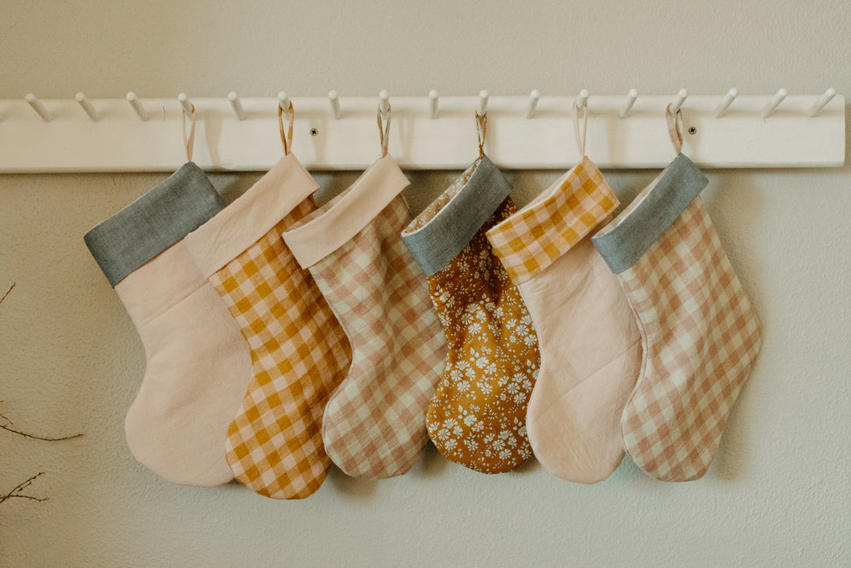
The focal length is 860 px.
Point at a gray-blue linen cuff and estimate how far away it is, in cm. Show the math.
Pixel: (154, 223)
Edges: (98, 263), (209, 182)
Size in the image = sqrt((209 - 98)^2 + (263 - 182)^2) = 137 px
Real size: about 17.2 cm
Distance = focal length * real size / size in the image = 860 * 17.2 / 137 = 108.0 cm
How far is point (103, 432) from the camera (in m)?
1.196
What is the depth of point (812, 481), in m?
1.216
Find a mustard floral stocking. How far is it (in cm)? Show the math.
Pixel: (477, 324)
Edges: (464, 173), (492, 472)
Size in the image = sqrt((492 - 464)^2 + (472 - 173)^2) = 300 px
Real size: about 38.3 cm
Distance = focal length * real size / size in the image = 860 * 38.3 / 300 = 109.8 cm
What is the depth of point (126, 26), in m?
1.151
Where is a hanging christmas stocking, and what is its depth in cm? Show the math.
Pixel: (680, 323)
Edges: (669, 113), (690, 479)
Size in the image = sqrt((690 - 669)^2 + (479 - 113)^2) = 367 px
Real size: about 46.7 cm
Distance = focal length * real size / size in the image = 860 * 46.7 / 367 = 109.4 cm
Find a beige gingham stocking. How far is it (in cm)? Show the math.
Pixel: (275, 333)
Edges: (260, 180), (291, 496)
Size in the image = sqrt((291 - 260)^2 + (496 - 180)^2) = 318 px
Real size: about 40.1 cm
Distance = focal length * real size / size in the image = 860 * 40.1 / 318 = 108.4 cm
